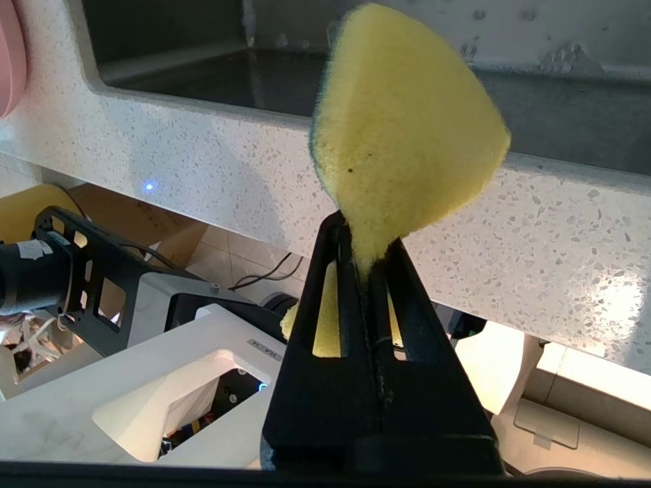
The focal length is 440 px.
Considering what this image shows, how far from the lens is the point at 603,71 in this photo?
0.36m

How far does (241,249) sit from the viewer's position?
1738 millimetres

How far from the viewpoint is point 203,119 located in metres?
0.33

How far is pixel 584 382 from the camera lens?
119.5 cm

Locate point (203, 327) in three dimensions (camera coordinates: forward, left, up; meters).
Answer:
(0.431, 0.121, -0.082)

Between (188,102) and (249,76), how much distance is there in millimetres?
99

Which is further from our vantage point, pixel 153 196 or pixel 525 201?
pixel 153 196

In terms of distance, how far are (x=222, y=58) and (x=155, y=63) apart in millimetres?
80

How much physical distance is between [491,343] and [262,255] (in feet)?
3.10

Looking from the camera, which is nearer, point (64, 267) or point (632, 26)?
point (632, 26)

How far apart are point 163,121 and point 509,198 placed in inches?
10.69

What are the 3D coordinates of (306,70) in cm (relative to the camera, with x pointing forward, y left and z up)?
(43.9, 2.0, 17.4)

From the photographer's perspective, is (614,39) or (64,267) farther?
(64,267)

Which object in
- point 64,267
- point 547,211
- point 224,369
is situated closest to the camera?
point 547,211

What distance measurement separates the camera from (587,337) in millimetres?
244

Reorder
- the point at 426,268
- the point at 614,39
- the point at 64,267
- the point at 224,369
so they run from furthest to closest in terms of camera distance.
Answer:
the point at 64,267 > the point at 224,369 > the point at 614,39 > the point at 426,268

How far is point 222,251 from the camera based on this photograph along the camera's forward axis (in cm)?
180.4

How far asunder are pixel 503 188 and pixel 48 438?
30.2cm

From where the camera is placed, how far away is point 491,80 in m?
0.38

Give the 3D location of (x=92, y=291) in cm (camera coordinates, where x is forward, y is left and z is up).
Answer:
(55.7, 30.1, -6.2)

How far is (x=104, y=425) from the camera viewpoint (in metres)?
0.30

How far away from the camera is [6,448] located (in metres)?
0.24

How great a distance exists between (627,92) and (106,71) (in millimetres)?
442
